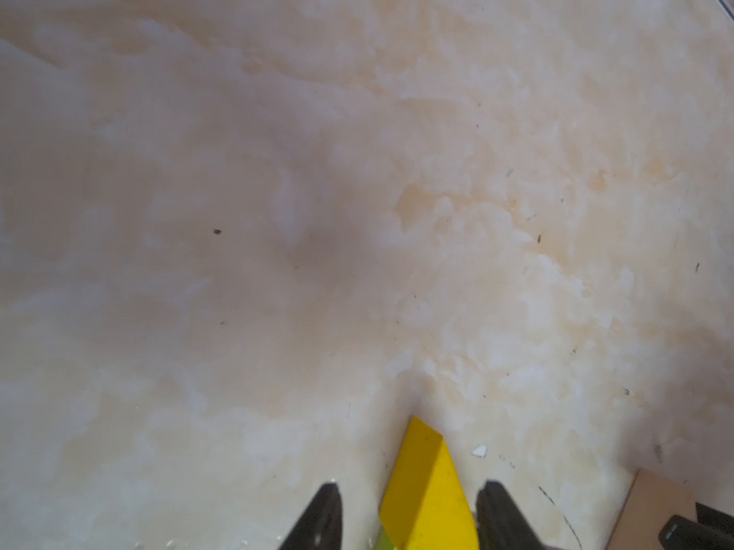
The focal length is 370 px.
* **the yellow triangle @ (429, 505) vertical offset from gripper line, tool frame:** 1.4 inches down
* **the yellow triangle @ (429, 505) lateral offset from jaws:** 0.3 inches to the right
